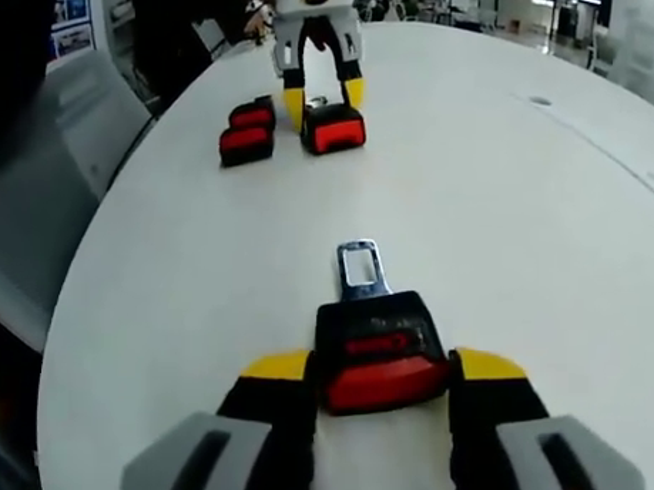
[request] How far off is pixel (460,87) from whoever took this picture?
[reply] 38.7 cm.
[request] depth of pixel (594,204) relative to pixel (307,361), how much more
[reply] 7.5 cm.
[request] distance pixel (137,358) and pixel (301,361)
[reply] 11.5 cm.
